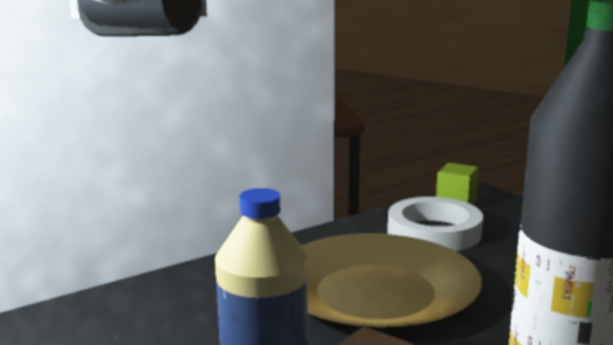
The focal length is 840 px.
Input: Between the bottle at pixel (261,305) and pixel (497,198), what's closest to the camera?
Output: the bottle at pixel (261,305)
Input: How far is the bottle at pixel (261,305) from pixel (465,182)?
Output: ~46.6 centimetres
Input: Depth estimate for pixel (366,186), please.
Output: ~297.1 centimetres
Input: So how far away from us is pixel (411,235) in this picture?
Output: ~92.0 centimetres
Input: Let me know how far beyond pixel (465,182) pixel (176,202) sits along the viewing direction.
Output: ~26.5 centimetres
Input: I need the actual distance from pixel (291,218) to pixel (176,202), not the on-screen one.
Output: ~22.1 centimetres
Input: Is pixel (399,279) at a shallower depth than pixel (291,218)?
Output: yes
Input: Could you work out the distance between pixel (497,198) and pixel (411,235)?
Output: ~19.6 centimetres
